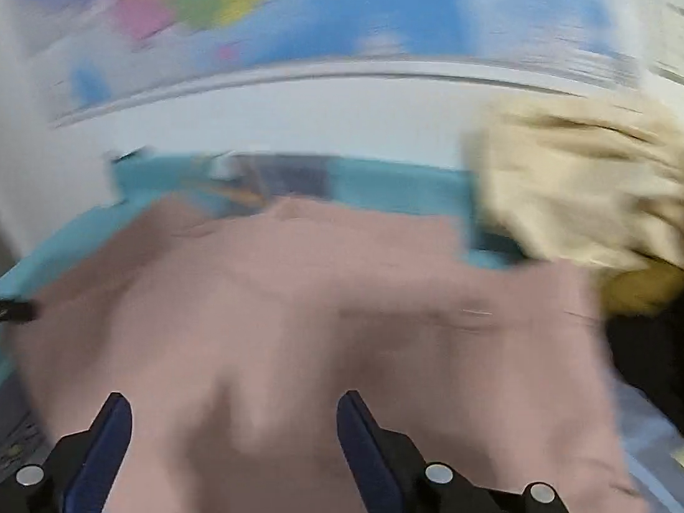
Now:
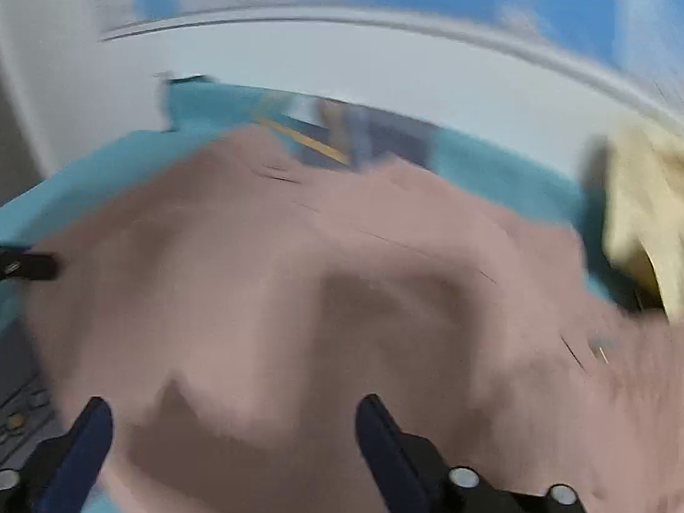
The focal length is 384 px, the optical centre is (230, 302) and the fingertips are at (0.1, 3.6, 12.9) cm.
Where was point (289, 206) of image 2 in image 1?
[221, 252]
